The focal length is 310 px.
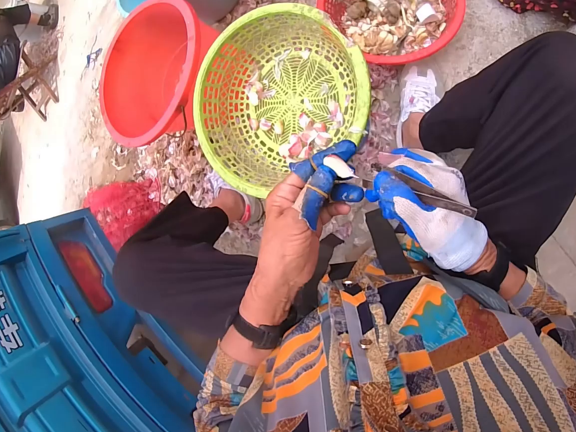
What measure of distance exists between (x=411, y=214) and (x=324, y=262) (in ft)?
0.736

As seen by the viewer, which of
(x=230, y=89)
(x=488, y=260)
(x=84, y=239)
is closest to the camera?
(x=488, y=260)

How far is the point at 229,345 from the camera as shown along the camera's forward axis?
0.353m

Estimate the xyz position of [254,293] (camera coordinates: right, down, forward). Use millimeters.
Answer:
(-37, 83, 324)

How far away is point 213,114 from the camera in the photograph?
59.5cm

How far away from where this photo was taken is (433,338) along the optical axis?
22.3cm

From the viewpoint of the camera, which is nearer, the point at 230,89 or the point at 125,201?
the point at 230,89

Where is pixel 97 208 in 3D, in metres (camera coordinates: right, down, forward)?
(-0.790, -0.036, 1.087)

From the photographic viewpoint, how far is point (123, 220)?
1.017 meters

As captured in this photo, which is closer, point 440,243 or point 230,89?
point 440,243

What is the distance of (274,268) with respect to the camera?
0.306 m

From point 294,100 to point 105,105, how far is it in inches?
22.21

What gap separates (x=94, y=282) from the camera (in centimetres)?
66.6

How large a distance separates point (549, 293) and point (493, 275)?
9.3 cm

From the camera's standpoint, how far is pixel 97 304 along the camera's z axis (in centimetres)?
62.2

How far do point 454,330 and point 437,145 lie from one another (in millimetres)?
375

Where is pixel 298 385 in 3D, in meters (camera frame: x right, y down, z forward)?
(0.005, 0.154, 0.251)

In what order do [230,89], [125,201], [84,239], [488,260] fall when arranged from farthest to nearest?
[125,201], [84,239], [230,89], [488,260]

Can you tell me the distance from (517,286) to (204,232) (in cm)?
61.4

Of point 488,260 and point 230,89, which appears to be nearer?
point 488,260

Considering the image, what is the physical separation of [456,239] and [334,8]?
691 millimetres

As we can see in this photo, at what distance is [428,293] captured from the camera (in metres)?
0.261

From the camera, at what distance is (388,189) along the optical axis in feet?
0.830
